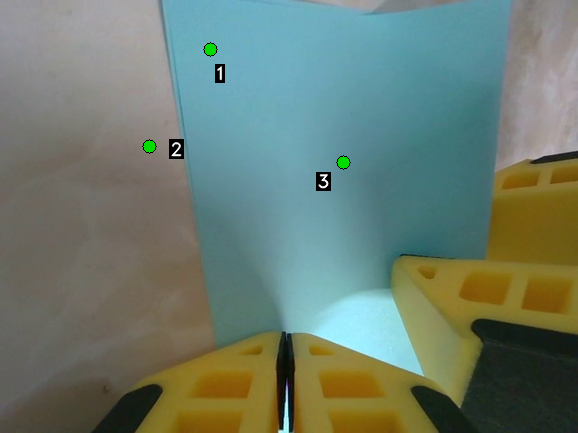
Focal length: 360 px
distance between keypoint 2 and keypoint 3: 5 cm
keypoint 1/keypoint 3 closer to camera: keypoint 1
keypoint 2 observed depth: 6 cm
